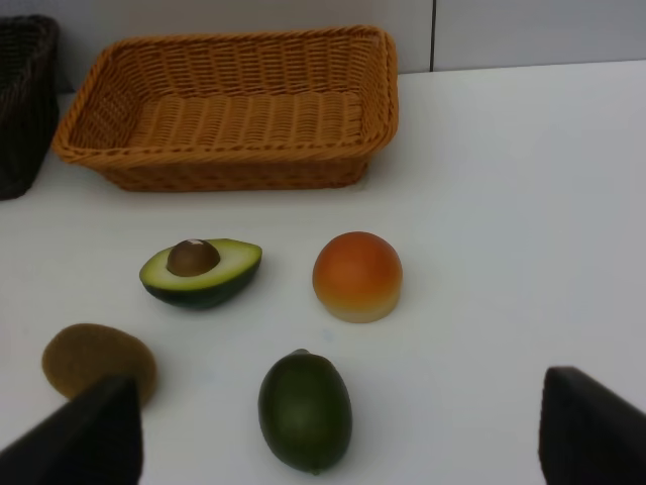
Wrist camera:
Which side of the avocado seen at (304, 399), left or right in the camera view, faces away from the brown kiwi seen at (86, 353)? right
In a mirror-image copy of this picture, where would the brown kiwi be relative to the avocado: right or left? right
